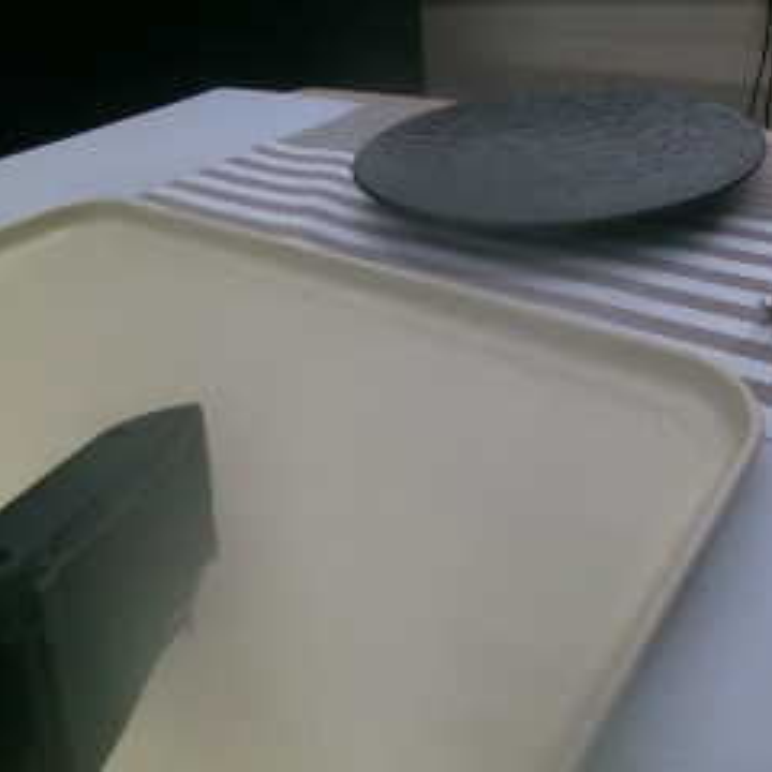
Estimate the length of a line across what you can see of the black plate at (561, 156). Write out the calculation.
True size ≈ 20.0 cm
Edges: (354, 166), (763, 148)
Apparent size = √((763 - 354)² + (166 - 148)²) = 409 px
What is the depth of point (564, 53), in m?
1.482
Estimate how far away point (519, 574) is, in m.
0.163
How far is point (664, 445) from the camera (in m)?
0.194
